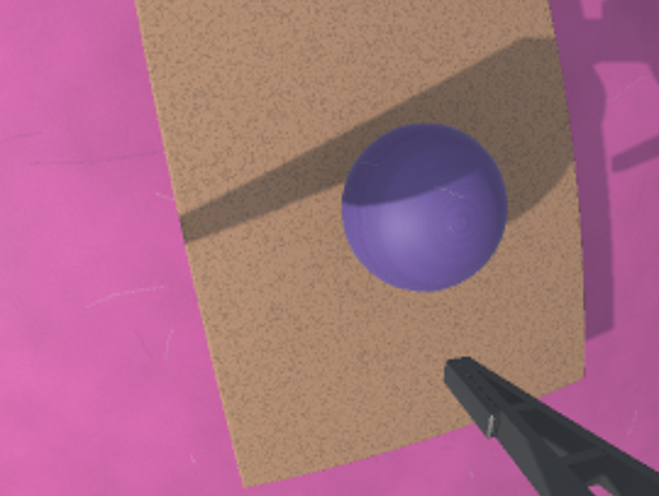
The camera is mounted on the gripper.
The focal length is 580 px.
What's the camera depth reading for the ball seen at (423,206)?
a) 3.7 centimeters b) 2.1 centimeters c) 6.6 centimeters d) 11.9 centimeters
-> d
What is the Euclidean distance between the ball seen at (423,206) and the box seen at (286,150)?
a) 4.5 centimeters b) 9.4 centimeters
-> a
Is pixel (201,370) nearer to the camera than the box seen at (286,150), or the other way round?
a) the box seen at (286,150) b) pixel (201,370)
-> a
What's the depth to pixel (640,133)?
a) 34.4 centimeters b) 20.0 centimeters
-> b
What's the depth of pixel (464,218) in this frame?
a) 7.6 centimeters b) 11.9 centimeters c) 4.8 centimeters
-> b
